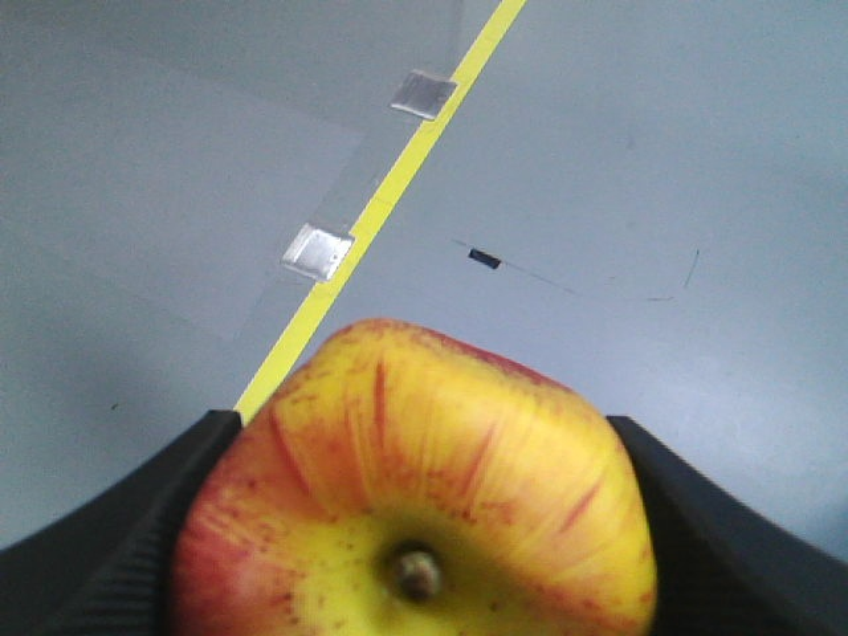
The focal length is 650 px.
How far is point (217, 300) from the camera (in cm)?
127.7
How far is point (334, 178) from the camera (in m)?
1.373
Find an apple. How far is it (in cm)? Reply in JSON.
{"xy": [419, 486], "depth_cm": 8.8}
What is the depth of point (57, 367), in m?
1.254
